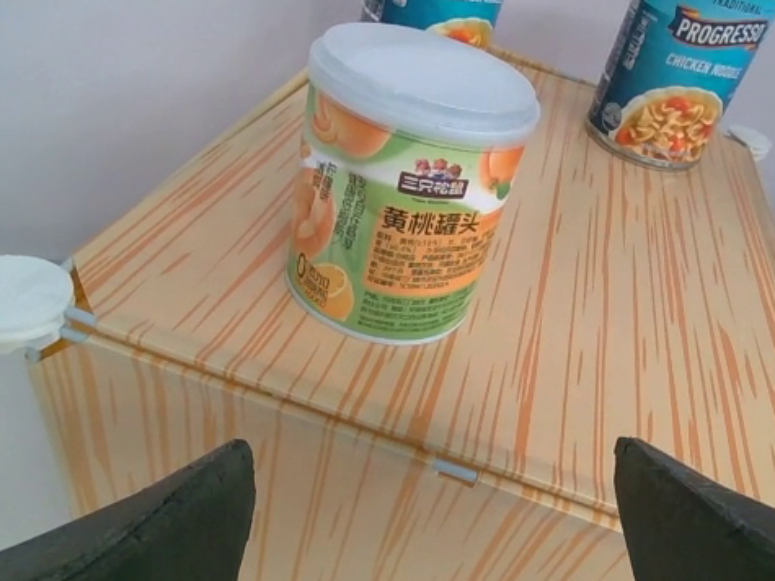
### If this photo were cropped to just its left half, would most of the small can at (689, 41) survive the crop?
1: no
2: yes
1

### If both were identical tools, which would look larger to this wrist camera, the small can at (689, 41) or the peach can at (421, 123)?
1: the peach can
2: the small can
1

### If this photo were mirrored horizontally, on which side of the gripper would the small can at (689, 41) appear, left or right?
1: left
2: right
1

